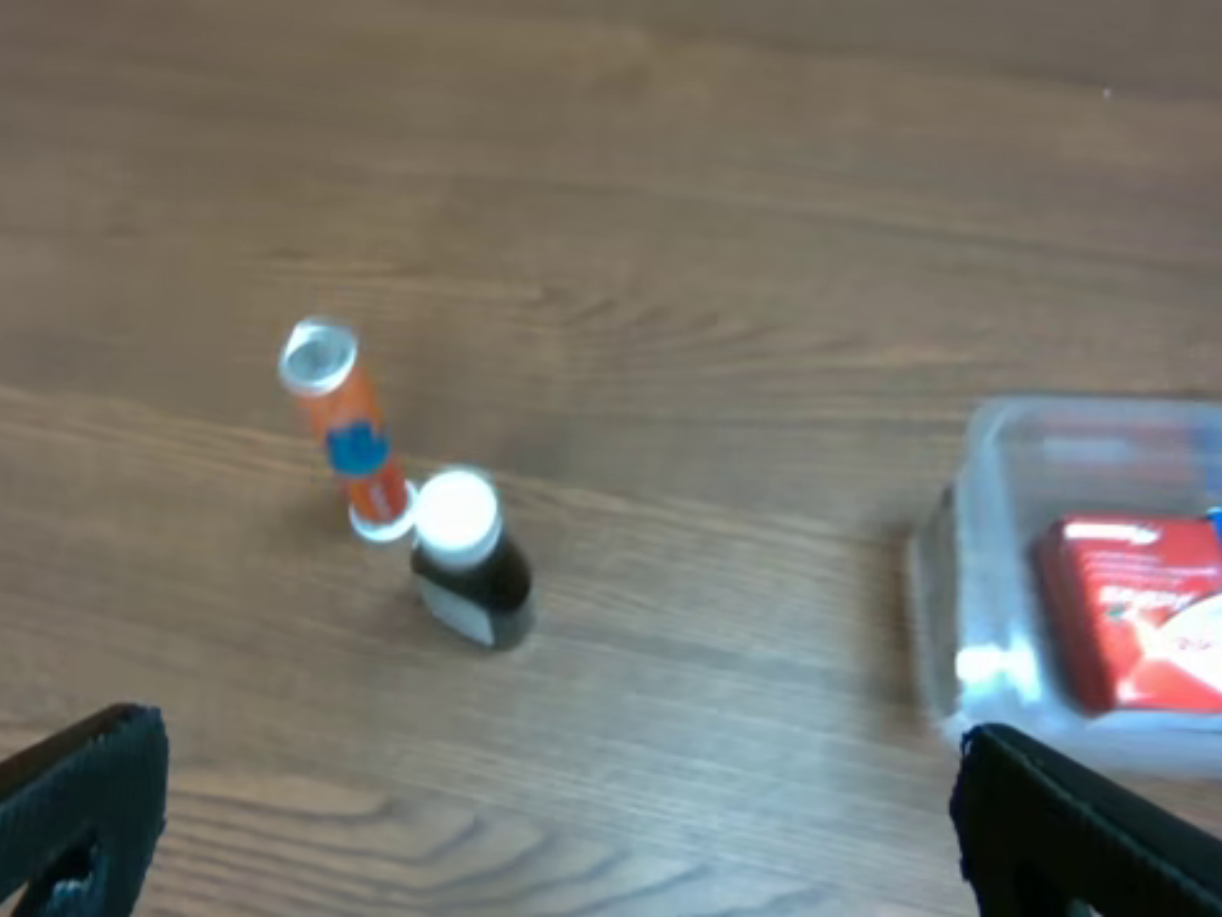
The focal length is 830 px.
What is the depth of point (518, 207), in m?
0.513
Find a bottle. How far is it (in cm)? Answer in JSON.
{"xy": [472, 571], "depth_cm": 31.2}
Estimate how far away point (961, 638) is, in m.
0.323
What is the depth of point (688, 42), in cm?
58.8
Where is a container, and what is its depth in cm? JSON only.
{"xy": [1067, 454], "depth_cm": 35.4}
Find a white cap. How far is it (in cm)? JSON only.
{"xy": [456, 510], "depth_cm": 29.5}
